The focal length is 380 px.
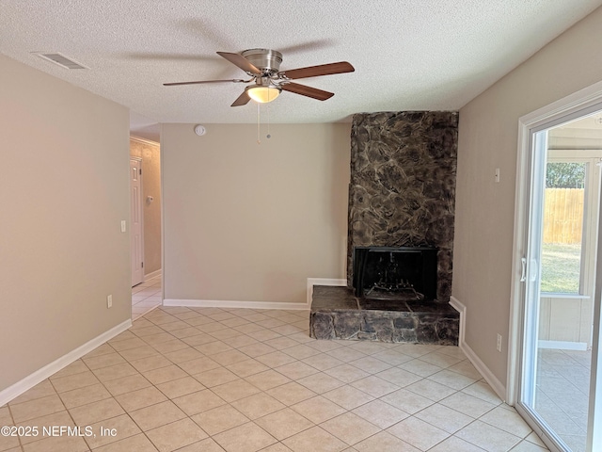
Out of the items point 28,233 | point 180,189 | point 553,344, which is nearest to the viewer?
point 553,344

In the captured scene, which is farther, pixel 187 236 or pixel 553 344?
pixel 187 236

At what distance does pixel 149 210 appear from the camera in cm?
666

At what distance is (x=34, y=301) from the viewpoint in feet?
9.41

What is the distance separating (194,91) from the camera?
339 cm

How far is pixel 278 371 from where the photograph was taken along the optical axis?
318 centimetres

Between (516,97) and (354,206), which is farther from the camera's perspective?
(354,206)

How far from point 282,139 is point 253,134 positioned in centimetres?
39

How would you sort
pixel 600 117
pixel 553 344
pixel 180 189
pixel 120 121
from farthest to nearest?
pixel 180 189 > pixel 120 121 > pixel 553 344 > pixel 600 117

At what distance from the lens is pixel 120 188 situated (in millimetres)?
4031

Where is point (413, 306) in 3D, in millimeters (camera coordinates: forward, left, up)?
(3980, -1192, -853)

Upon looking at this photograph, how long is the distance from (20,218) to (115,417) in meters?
1.56

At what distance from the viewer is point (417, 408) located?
8.61 ft

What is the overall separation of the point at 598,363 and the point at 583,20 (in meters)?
1.73

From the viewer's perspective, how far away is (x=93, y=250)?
11.8 ft

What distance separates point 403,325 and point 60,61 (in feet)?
12.2

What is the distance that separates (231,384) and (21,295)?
1.69 m

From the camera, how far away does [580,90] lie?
6.31ft

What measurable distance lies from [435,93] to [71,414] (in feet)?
12.4

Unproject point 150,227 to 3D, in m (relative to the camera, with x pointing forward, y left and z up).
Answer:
(6.72, 2.71, -0.03)

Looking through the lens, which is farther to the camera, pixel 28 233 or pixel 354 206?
pixel 354 206

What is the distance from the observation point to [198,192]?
5004 mm

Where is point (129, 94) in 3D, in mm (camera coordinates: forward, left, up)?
(3549, 1624, 1241)
